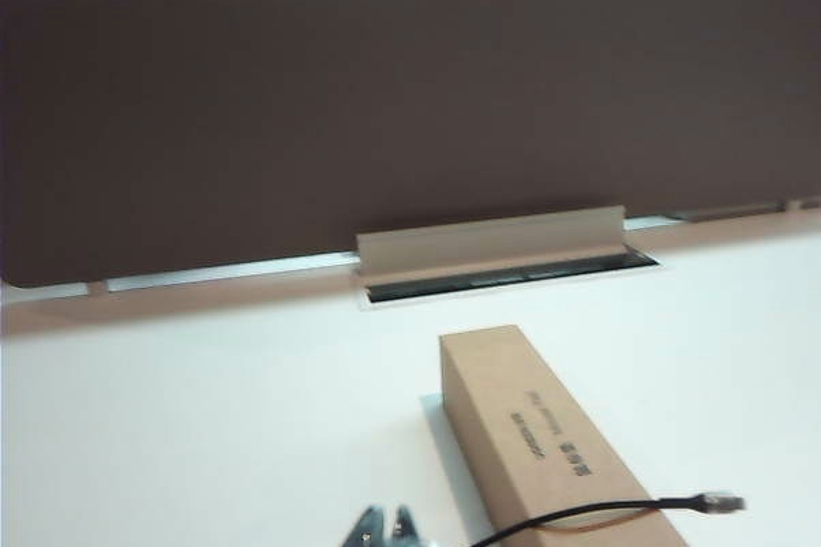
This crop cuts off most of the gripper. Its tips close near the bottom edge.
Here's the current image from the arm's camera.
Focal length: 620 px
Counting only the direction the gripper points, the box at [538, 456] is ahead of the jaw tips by 19.7 cm.
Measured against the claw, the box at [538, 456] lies right.
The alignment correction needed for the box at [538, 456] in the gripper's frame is 5.9 cm to the right and 18.0 cm down.
